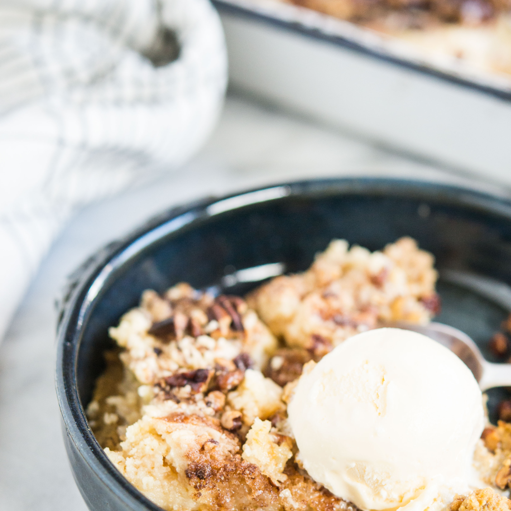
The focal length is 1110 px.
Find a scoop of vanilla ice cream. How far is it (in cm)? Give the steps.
Location: (389, 425)
Edges: (338, 346), (442, 507)
Span in the image = sqrt((442 - 338)^2 + (507 - 346)^2) = 192 px
Actual span ≈ 5.2 cm
Distance = focal length * actual span / span in the image = 1110 * 5.2 / 192 = 30.1 cm
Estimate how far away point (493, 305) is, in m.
0.38
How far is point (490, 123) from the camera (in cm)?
42.0
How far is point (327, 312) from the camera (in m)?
0.35
